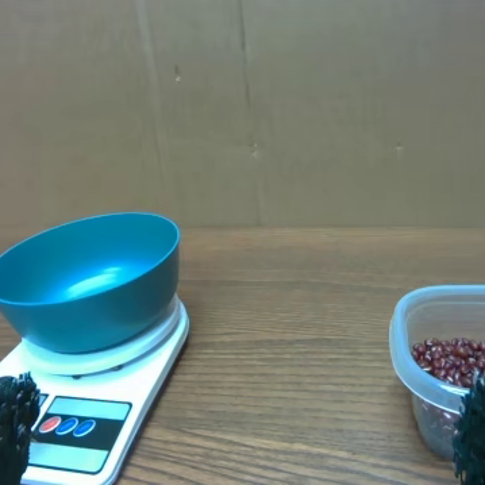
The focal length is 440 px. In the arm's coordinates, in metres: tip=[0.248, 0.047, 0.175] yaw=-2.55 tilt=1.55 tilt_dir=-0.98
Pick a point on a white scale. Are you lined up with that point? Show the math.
White scale: at (99, 388)
Going straight down, the gripper lands: below the image
Error right in the image ≈ -0.136 m
Error up in the image ≈ 0.185 m
Image right, in the arm's axes = (cos(yaw), sin(yaw)) = (cos(-2.55), sin(-2.55)) = (-0.830, -0.558)
Image up, in the arm's axes = (-sin(yaw), cos(yaw)) = (0.558, -0.830)
Move = error right × image right + error up × image up = -0.136 × (-0.830, -0.558) + 0.185 × (0.558, -0.830) = (0.216, -0.078) m
Target = tip + move = (0.248, 0.047) + (0.216, -0.078) = (0.464, -0.031) m
Distance to move = √(0.216² + (-0.078)²) = 0.230 m
Lined up (within 0.02 m)? 0.230 ≥ 0.02, so no
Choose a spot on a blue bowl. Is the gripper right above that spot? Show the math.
Blue bowl: at (81, 283)
Going straight down, the gripper lands: below the image
Error right in the image ≈ -0.191 m
Error up in the image ≈ 0.315 m
Image right, in the arm's axes = (cos(yaw), sin(yaw)) = (cos(-2.55), sin(-2.55)) = (-0.830, -0.558)
Image up, in the arm's axes = (-sin(yaw), cos(yaw)) = (0.558, -0.830)
Move = error right × image right + error up × image up = -0.191 × (-0.830, -0.558) + 0.315 × (0.558, -0.830) = (0.334, -0.155) m
Target = tip + move = (0.248, 0.047) + (0.334, -0.155) = (0.582, -0.108) m
Distance to move = √(0.334² + (-0.155)²) = 0.368 m
Lined up (within 0.02 m)? 0.368 ≥ 0.02, so no
